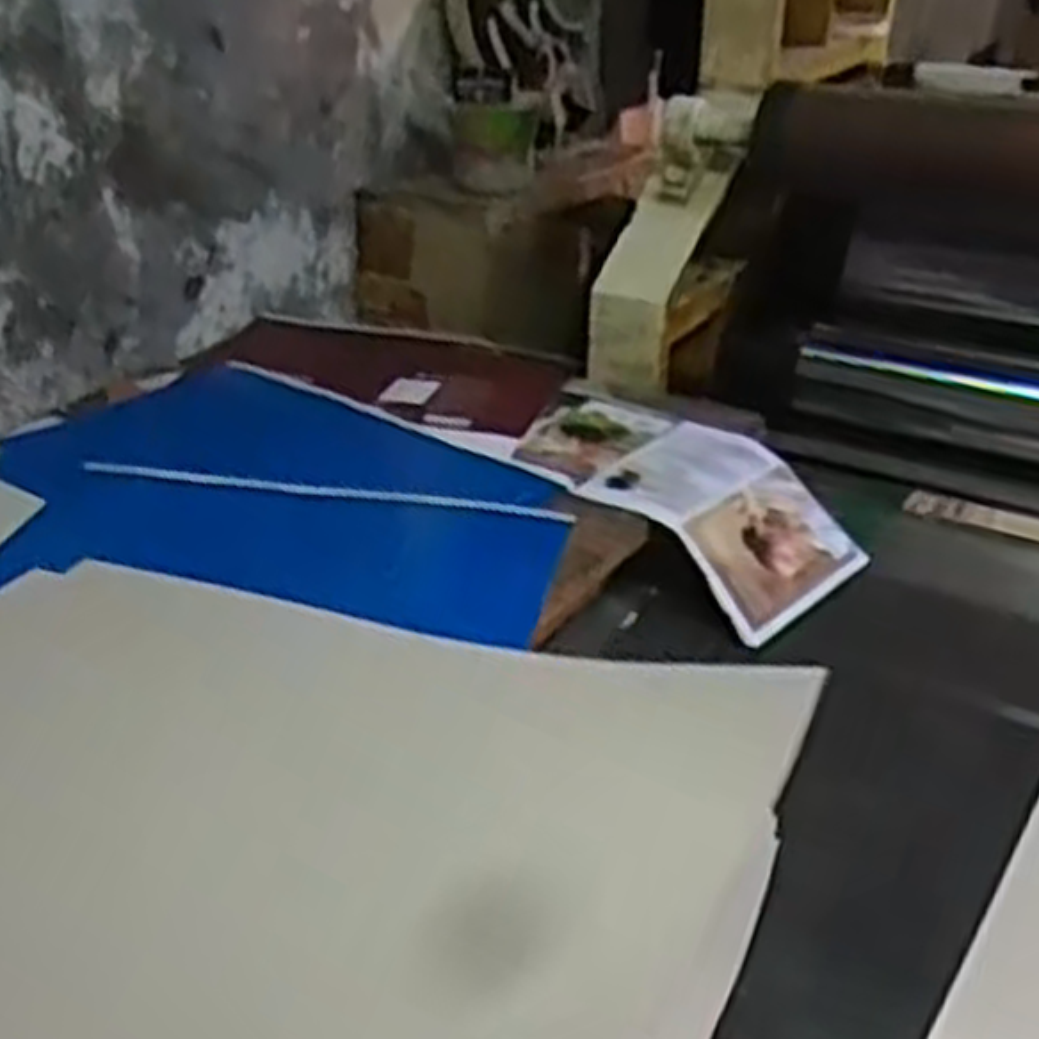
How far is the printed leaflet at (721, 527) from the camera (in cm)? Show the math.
Edges: (566, 398), (820, 601)
True size ≈ 28.7 cm
Size in the image = sqrt((820 - 566)^2 + (601 - 398)^2) = 325 px
Focal length ≈ 1390 px
Distance from the camera = focal length * true size / size in the image = 1390 * 28.7 / 325 = 122.7 cm
